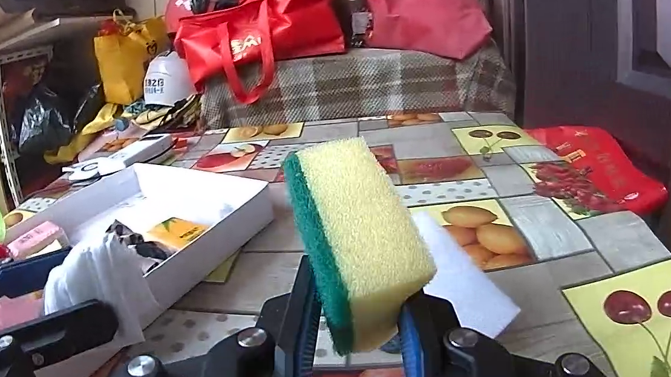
depth reading for the fruit-print tablecloth at (634, 306)	20 cm
the yellow-and-green sponge at (356, 239)_width	3 cm
which farther the cloth at (101, 275) vs the yellow-and-green sponge at (356, 239)	The cloth
